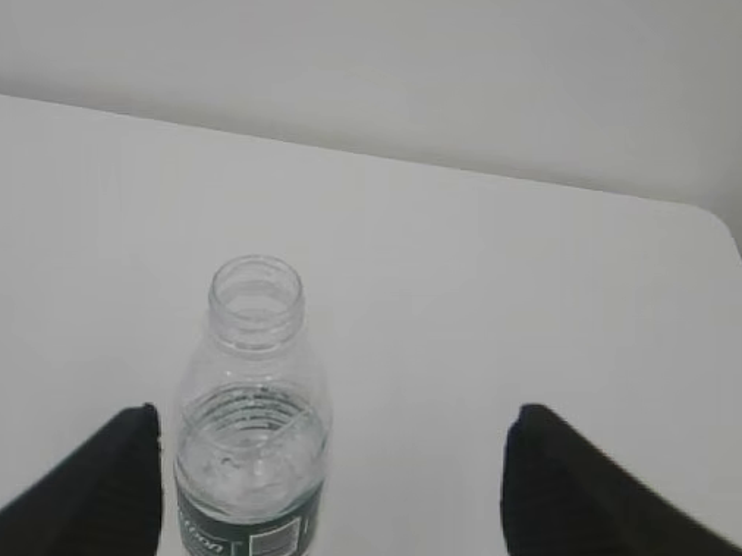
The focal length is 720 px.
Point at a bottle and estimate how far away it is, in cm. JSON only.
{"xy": [252, 402], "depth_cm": 25.0}
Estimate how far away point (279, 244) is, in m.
0.495
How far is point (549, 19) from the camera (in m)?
0.488
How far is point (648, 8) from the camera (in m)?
0.472
